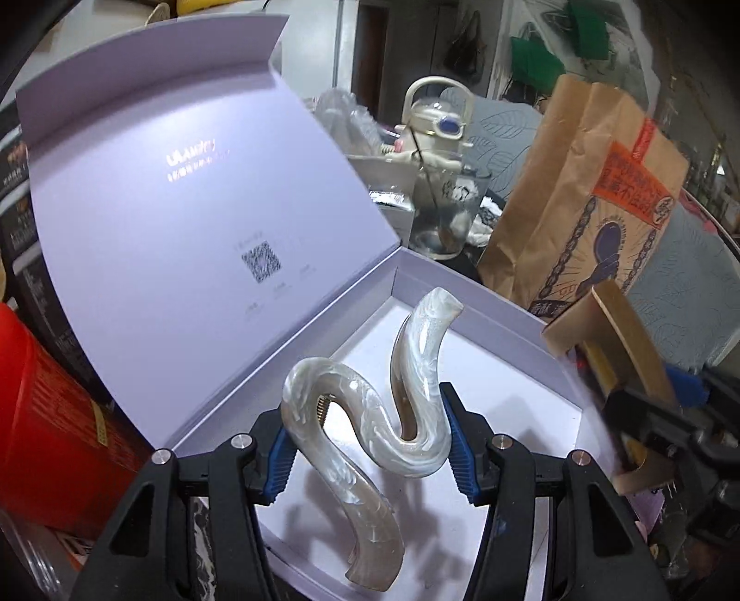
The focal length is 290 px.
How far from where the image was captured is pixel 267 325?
149 mm

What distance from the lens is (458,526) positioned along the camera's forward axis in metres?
0.136

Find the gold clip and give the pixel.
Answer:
(624, 342)

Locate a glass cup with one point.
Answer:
[443, 217]

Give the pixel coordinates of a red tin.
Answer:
[50,430]

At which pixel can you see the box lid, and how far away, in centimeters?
[184,184], 12.7 centimeters

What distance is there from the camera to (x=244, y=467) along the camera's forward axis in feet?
0.223

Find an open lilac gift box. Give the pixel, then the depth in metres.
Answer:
(508, 333), 0.208 metres

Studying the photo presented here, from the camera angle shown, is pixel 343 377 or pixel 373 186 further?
pixel 373 186

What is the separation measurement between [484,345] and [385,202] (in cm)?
15.6

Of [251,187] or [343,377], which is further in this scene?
[251,187]

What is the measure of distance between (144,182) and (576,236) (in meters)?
0.288

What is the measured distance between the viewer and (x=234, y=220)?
0.145 meters

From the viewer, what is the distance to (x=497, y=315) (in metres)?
0.207

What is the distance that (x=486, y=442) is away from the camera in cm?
7.7

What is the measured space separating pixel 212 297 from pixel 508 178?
1.921 ft

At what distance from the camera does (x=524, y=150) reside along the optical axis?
45.6 cm

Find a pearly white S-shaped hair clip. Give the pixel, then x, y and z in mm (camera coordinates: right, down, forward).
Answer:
(370, 416), at (0, 35, 93)

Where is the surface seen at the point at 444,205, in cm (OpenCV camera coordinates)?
(9.4, -13.3, 32.7)

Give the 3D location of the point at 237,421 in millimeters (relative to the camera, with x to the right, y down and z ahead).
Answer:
(-76, 62, 143)

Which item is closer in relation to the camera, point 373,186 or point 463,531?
point 463,531

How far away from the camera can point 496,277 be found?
263 millimetres

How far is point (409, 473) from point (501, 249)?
0.230 meters
